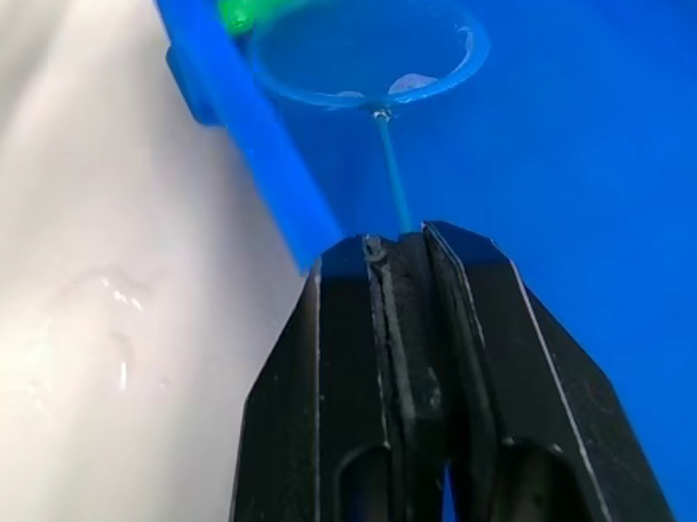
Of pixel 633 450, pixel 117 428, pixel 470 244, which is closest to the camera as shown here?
pixel 633 450

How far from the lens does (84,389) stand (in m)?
0.20

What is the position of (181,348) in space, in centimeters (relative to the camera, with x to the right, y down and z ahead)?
(-5.2, 2.7, 19.9)

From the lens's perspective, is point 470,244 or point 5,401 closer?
point 470,244

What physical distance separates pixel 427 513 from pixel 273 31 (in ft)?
0.65

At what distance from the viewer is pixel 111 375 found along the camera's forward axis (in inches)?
7.73

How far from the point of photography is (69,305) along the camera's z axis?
0.685 ft

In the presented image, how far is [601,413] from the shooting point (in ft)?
0.20

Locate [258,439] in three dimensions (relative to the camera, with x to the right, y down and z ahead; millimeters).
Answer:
(-8, 17, 60)

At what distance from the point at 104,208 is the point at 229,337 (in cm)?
7.1

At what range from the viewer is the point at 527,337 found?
0.07m

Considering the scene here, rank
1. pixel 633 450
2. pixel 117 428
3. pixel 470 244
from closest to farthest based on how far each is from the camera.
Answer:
pixel 633 450 → pixel 470 244 → pixel 117 428

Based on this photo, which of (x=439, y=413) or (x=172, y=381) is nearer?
(x=439, y=413)

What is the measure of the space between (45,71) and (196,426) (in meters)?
0.17

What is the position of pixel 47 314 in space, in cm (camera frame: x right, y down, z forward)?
(-9.9, 1.8, 20.8)

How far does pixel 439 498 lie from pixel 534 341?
19mm

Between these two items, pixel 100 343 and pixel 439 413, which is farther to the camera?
pixel 100 343

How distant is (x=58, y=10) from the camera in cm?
27.8

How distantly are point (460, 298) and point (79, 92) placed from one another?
23.3 cm

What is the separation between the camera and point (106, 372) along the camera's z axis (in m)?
0.20

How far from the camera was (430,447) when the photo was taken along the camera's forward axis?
6.2 centimetres

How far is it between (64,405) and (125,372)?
0.02 meters

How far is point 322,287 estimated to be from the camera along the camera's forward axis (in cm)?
7.1
